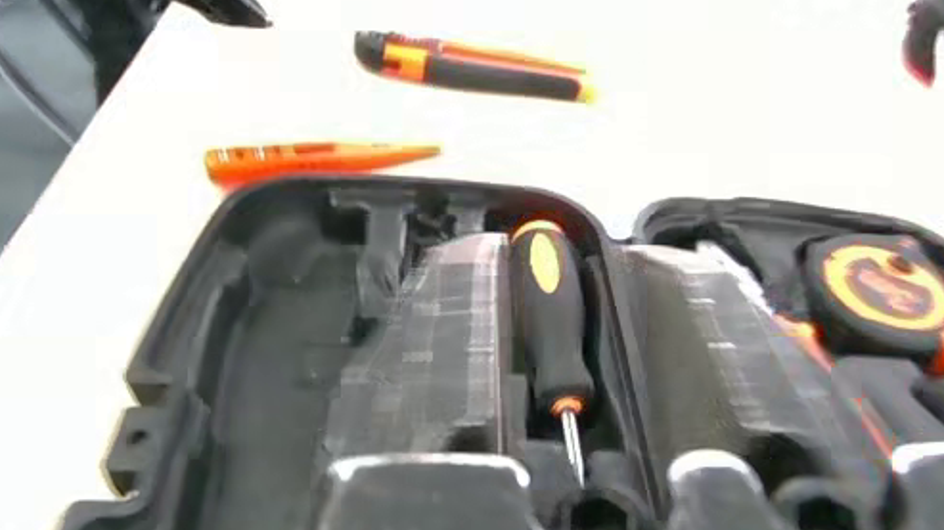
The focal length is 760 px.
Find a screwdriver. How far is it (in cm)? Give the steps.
Position in the image: (548, 297)
Endpoints: (524, 357), (581, 350)
Size in pixels = √((581 − 524)² + (357 − 350)²) = 57 px
Actual size ≈ 1.8 cm
Depth = focal length × actual size ÷ size in pixels = 760 × 1.8 ÷ 57 = 24.0 cm
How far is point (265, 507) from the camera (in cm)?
19.4
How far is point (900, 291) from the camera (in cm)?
27.6
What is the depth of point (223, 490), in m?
0.196
